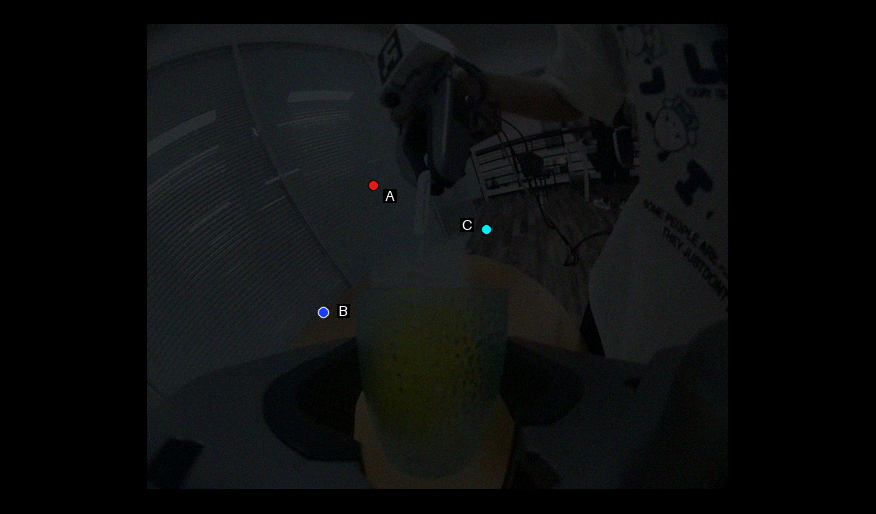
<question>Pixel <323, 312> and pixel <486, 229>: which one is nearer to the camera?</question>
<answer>Pixel <323, 312> is closest.</answer>
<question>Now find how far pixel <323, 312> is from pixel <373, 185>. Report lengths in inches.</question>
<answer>Best guess: 33.2 inches.</answer>
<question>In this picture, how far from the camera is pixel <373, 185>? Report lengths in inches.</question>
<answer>It's about 40.5 inches away.</answer>
